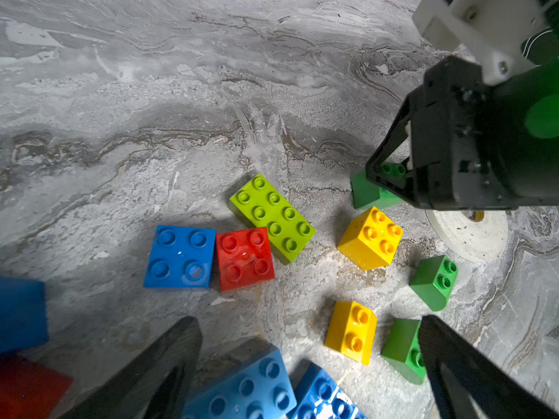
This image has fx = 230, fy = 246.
Could you work out how far sideways the hand needs to shift to line up with the red square brick seen at (244, 248)? [cm]
left 4.2 centimetres
Could you work out how far sideways the hand needs to shift to line up with the blue square brick seen at (183, 246)? [cm]
left 7.4 centimetres
Could you work out how far sideways the hand needs to shift to line up with the green square brick seen at (402, 354)? [cm]
right 6.6 centimetres
Could you work out how far sideways the hand needs to shift to line up with the lime oblong brick seen at (262, 208)? [cm]
left 3.7 centimetres
Estimate the camera's range to the green square brick seen at (402, 354). [cm]
17.1 centimetres
How far does the arm still need to advance before the fingertips are even with the blue square brick seen at (183, 246)? [cm]
4.6 centimetres
After going 4 centimetres forward, am I still short of the lime oblong brick seen at (262, 208)? Yes or no?
yes
If the hand keeps moving straight where it points, how far until the fingertips are level with the red square brick seen at (244, 248)? [cm]
5.5 centimetres
